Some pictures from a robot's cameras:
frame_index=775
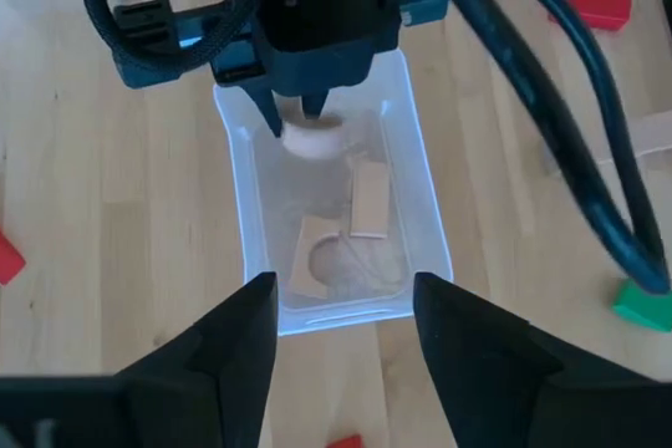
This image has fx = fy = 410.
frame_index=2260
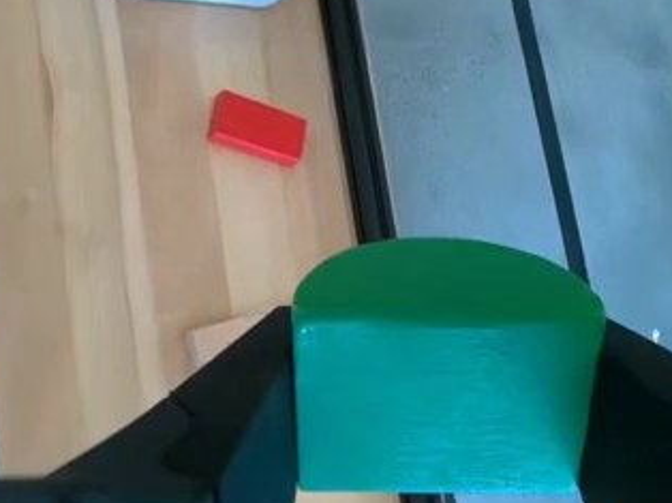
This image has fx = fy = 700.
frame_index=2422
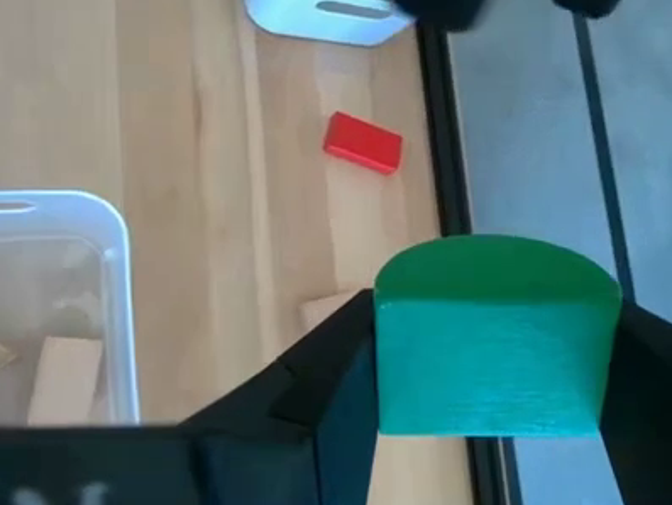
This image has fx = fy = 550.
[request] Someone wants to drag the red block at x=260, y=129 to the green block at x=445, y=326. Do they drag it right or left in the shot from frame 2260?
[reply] right
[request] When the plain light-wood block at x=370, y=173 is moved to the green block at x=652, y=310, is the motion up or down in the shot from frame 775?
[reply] down
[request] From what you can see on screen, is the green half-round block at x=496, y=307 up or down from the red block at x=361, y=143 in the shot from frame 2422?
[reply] down
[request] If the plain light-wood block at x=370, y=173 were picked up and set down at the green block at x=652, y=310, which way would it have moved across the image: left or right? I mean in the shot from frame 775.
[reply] right
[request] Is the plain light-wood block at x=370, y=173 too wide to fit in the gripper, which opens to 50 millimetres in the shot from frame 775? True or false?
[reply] False
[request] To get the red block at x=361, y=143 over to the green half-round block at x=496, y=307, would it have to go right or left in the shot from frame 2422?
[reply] right
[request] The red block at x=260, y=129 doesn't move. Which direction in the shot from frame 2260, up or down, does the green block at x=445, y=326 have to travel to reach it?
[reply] up
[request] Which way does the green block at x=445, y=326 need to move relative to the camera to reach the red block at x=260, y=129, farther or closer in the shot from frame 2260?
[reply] farther
